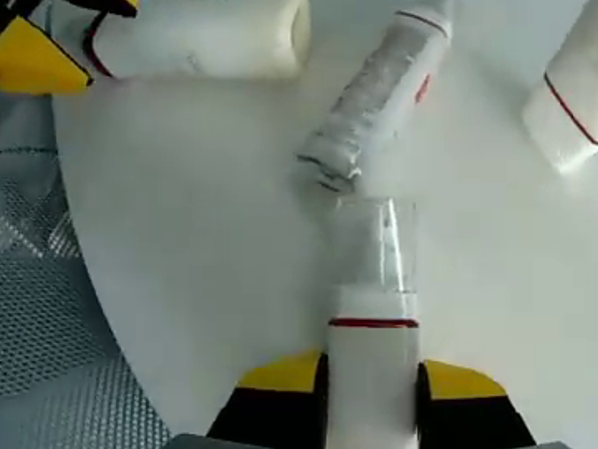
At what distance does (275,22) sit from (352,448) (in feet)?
0.518

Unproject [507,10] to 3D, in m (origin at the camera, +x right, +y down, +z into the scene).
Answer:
(0.121, -0.131, 0.155)

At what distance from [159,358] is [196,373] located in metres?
0.018

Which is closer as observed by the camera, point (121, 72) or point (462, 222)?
point (462, 222)

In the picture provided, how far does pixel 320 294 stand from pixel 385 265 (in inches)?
1.40

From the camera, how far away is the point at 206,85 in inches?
6.61

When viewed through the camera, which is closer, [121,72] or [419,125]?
[419,125]

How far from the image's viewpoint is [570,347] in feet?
0.354

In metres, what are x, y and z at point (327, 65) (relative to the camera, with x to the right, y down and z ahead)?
(0.012, -0.078, 0.159)

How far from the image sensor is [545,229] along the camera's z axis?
122 mm

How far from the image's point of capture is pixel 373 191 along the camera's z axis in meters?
0.139

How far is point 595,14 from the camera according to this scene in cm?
6.6

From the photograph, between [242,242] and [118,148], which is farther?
[118,148]

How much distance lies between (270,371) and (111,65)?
17.3cm

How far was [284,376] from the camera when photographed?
91mm

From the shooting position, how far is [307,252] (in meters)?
0.137

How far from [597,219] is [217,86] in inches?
7.79

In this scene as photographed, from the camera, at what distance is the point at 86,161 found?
6.67 inches

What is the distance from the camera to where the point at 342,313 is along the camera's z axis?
10.3cm

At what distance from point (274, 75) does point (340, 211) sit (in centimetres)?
7.7

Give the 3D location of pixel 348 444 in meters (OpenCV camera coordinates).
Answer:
(0.012, 0.069, 0.093)
